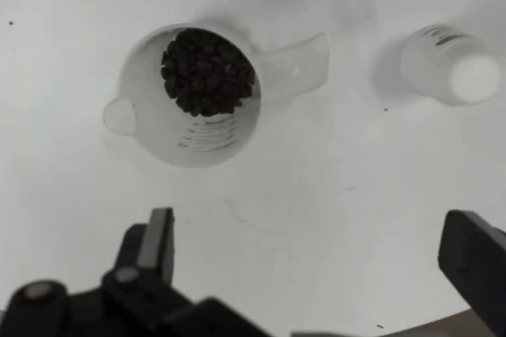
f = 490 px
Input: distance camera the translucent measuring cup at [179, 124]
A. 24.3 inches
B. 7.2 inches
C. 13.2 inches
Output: C.
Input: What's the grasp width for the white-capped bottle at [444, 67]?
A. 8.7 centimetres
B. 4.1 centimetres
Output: B.
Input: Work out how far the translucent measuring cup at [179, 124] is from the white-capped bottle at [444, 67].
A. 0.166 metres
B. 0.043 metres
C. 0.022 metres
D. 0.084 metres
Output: A.
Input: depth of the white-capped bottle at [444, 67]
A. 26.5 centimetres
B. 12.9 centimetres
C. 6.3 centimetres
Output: A.
